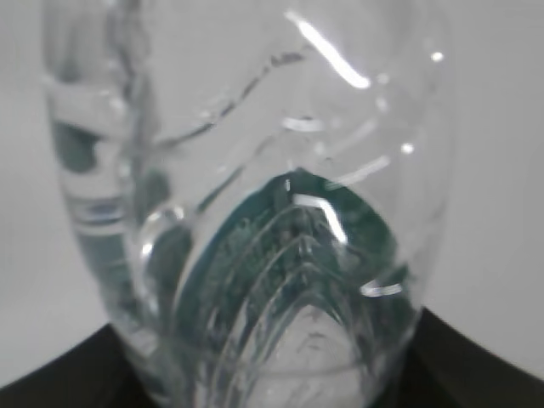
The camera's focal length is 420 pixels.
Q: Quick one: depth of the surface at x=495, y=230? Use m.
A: Looks like 0.286 m.
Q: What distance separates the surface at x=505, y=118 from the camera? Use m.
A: Depth: 0.285 m.
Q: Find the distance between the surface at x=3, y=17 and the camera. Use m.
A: Depth: 0.221 m.
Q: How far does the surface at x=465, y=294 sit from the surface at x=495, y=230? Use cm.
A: Somewhere around 4.8 cm.
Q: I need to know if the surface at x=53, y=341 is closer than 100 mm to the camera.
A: No
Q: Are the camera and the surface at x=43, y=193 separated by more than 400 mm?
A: No
